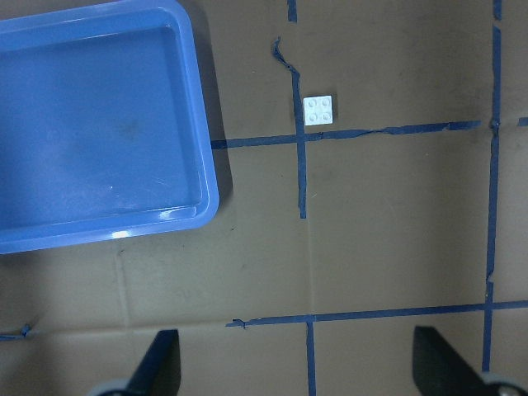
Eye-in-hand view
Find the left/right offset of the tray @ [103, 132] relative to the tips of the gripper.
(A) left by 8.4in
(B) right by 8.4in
A
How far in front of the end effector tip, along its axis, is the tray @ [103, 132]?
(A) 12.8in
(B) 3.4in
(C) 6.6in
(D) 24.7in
A
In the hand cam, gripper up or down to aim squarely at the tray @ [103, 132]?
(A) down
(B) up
B
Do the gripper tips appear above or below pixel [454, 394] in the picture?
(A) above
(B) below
A
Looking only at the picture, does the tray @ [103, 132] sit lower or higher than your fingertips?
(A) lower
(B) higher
B
